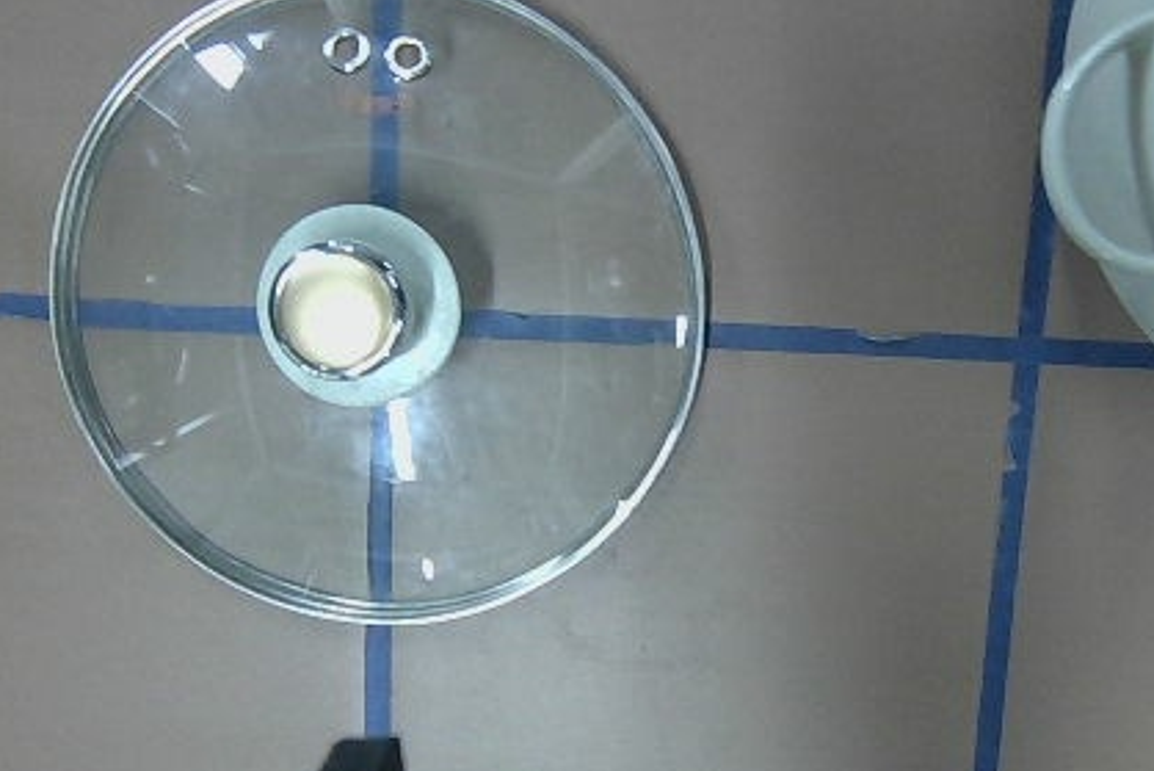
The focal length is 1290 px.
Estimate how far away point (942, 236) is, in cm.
47.3
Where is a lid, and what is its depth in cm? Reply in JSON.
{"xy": [379, 291], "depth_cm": 41.4}
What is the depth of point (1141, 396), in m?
0.483
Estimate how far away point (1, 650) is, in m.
0.500
